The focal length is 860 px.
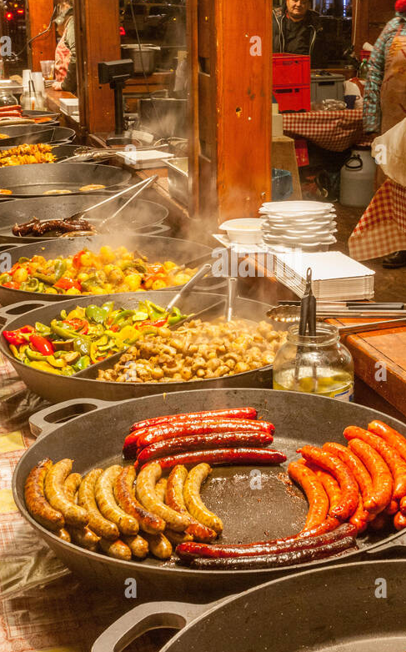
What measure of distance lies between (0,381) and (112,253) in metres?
0.89

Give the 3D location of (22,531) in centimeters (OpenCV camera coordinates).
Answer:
(-41, 47, 202)

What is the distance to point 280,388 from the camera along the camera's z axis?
85.8 inches

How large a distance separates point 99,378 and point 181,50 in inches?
375

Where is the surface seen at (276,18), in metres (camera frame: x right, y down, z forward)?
(0.93, -3.92, 10.87)

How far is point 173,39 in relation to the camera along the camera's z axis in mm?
12707

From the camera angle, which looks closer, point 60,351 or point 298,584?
point 298,584

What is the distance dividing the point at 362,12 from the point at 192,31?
23.9 ft

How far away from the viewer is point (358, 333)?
2.61 meters

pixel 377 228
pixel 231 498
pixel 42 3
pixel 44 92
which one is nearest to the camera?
pixel 231 498

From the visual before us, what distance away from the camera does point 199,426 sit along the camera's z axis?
1.93 meters

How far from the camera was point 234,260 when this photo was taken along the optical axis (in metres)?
3.13

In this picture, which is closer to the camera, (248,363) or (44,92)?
(248,363)

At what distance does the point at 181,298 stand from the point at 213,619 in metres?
1.61

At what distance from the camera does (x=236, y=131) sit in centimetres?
356

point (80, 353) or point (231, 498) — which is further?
point (80, 353)

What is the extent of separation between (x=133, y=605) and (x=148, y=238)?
2.12 metres

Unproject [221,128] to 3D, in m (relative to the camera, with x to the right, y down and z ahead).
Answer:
(0.08, -0.81, 3.53)

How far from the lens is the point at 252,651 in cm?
137

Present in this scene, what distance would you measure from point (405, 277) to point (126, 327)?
5110 millimetres

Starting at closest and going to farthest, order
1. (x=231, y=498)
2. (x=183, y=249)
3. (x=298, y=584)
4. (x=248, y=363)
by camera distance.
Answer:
(x=298, y=584)
(x=231, y=498)
(x=248, y=363)
(x=183, y=249)

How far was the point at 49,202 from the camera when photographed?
14.1 feet

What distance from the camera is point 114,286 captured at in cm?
316
